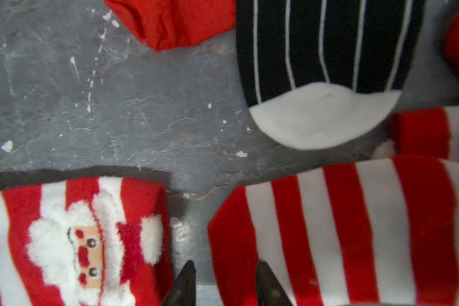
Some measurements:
A person facing the same way as the camera: which side of the red-and-white striped sock seen at (67, 247) is the red sock seen at (171, 19) on for them, right or left?
Answer:
right
Sweeping sideways from the photo's centre, which direction gets you to the edge without ever passing the red-and-white striped sock seen at (67, 247), left or right?
Answer:
right
In a coordinate system for this image where y increases upward, would the red sock seen at (171, 19) get a lower y value than the red-and-white striped sock seen at (67, 247)?
Answer:
no
